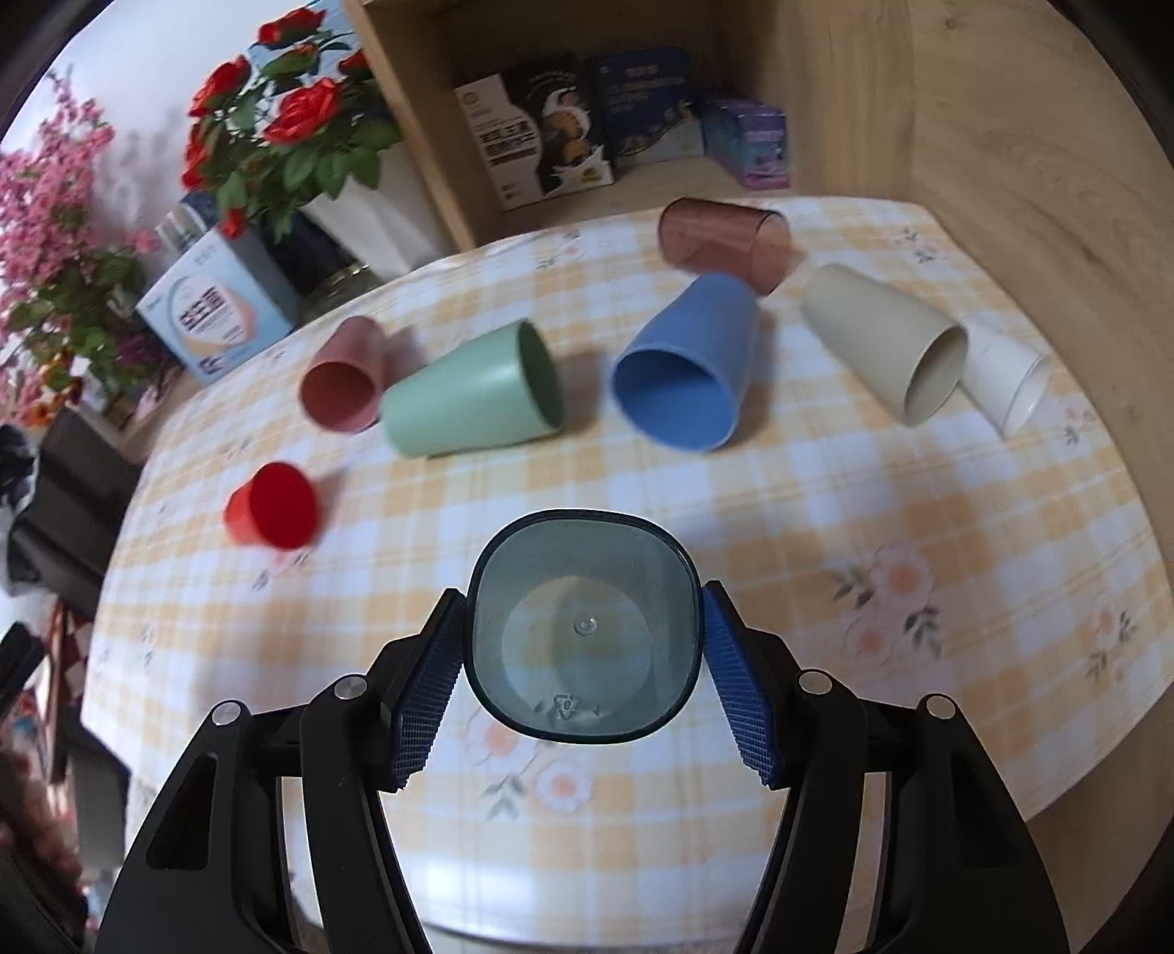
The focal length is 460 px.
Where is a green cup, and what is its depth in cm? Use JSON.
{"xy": [491, 392], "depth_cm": 23.9}
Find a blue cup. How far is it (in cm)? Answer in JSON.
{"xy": [682, 376], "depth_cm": 26.3}
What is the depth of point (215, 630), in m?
0.27
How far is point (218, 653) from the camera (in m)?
0.26
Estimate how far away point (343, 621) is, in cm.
24.9
